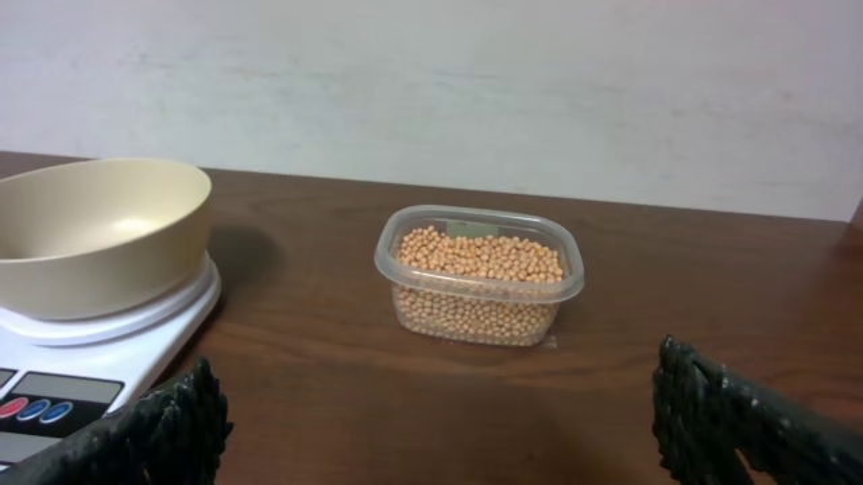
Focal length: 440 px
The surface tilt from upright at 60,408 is 82°.
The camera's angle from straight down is 60°.
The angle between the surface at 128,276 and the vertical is 15°.
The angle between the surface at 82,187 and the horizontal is 74°.
